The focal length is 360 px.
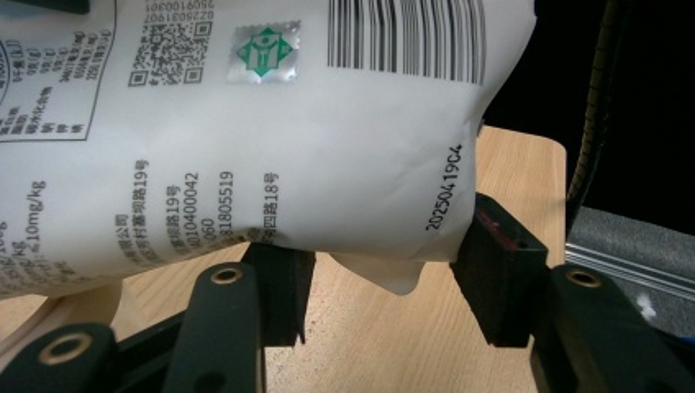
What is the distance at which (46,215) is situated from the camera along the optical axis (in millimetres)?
65

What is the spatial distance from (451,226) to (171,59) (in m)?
0.06

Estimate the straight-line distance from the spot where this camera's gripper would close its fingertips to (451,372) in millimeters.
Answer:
103

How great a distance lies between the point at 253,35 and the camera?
6.2cm

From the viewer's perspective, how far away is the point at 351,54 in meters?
0.06

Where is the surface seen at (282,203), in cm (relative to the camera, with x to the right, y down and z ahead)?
(-1.1, 0.1, 6.1)

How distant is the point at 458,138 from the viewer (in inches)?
2.57

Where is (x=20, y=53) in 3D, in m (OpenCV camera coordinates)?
(-0.068, -0.030, 0.074)

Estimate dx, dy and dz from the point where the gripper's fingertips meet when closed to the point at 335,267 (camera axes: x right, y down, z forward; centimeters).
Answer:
(-1.8, 3.7, 11.0)

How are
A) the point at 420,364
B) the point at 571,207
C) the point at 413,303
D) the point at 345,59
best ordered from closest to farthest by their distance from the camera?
the point at 345,59
the point at 420,364
the point at 413,303
the point at 571,207

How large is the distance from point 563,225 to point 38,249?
288mm

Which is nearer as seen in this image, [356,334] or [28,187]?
[28,187]

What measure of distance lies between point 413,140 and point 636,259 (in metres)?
1.21

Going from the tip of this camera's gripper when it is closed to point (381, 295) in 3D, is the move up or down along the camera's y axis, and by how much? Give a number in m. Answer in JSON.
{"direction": "down", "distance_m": 0.050}

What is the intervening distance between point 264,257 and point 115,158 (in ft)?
0.11

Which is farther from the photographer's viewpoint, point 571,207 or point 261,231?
point 571,207

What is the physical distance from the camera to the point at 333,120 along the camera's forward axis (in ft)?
0.20

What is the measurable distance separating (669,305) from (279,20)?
1.19m

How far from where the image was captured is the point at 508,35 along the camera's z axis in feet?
0.21

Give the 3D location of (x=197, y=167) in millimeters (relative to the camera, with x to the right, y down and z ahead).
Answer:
(-28, -5, 67)

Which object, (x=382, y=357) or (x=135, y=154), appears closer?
(x=135, y=154)

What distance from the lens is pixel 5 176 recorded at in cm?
6.5

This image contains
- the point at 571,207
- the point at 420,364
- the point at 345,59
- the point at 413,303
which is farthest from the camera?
the point at 571,207

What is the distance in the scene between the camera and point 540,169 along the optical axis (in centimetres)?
31.9

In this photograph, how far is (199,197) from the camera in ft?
0.21

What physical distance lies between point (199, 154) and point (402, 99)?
39 millimetres

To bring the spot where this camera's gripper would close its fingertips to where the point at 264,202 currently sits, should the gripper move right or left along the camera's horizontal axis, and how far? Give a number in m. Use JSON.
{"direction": "left", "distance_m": 0.024}
